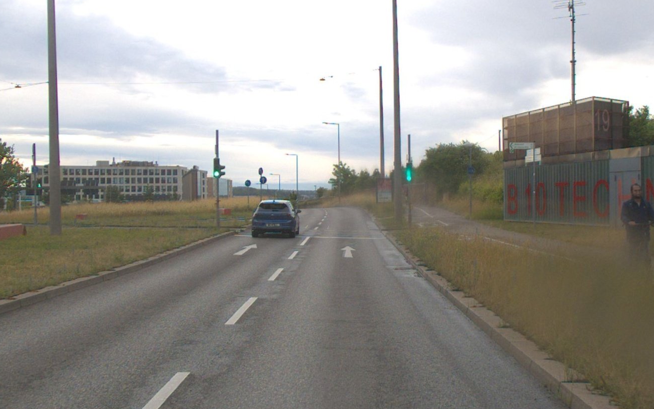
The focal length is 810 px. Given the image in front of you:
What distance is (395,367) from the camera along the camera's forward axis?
7.62 meters

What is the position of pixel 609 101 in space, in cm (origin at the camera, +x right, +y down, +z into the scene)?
(1236, -429, 3505)

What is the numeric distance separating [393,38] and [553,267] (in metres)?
30.0

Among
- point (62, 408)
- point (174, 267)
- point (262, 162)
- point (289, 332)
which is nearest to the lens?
point (62, 408)

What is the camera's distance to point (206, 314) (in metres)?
11.0

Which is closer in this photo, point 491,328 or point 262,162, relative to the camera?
point 491,328

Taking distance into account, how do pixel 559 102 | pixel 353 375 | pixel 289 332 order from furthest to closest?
pixel 559 102
pixel 289 332
pixel 353 375

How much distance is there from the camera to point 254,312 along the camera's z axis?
1107 centimetres

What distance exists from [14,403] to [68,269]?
938 centimetres

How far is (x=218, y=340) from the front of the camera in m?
8.91

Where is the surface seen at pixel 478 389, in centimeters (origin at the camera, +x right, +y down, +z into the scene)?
(127, 149, 677)

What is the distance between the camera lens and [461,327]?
10195 mm

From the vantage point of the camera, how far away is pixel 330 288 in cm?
1444

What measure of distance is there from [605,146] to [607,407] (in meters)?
30.8

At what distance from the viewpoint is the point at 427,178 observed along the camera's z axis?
70977mm

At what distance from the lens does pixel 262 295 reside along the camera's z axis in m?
13.2

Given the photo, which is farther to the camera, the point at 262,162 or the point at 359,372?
the point at 262,162

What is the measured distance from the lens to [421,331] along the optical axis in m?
9.80

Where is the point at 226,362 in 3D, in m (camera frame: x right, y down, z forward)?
(-0.96, 1.43, 7.68)

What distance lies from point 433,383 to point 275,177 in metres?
61.8

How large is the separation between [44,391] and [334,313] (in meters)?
5.25

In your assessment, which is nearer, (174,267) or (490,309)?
(490,309)

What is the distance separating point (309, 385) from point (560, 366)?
7.34ft
